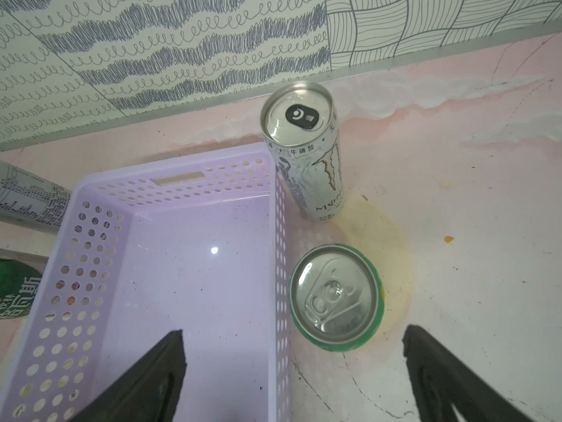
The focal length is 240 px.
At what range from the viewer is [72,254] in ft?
0.932

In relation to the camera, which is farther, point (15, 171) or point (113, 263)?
point (113, 263)

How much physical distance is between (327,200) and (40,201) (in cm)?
32.6

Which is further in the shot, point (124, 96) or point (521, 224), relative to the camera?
point (124, 96)

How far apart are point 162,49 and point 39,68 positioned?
8.67 inches

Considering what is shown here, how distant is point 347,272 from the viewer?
0.490 feet

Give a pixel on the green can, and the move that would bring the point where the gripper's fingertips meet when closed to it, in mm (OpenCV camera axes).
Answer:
[335,296], offset (29, 0, 50)

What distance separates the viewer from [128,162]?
416 mm

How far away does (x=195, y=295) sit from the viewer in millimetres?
294

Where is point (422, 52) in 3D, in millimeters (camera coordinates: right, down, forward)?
(217, -226, 346)

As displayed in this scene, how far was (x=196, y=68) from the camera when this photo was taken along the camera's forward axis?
39.2 cm

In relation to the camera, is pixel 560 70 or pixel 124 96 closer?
pixel 560 70

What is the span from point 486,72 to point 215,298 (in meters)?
0.439

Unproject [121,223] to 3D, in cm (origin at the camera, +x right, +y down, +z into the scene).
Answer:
(-22.3, 1.6, 34.4)

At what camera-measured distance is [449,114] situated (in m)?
0.288

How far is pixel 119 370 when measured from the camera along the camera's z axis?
288 mm

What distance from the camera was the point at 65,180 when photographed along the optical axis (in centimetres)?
44.4

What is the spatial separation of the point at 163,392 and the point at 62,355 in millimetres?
273
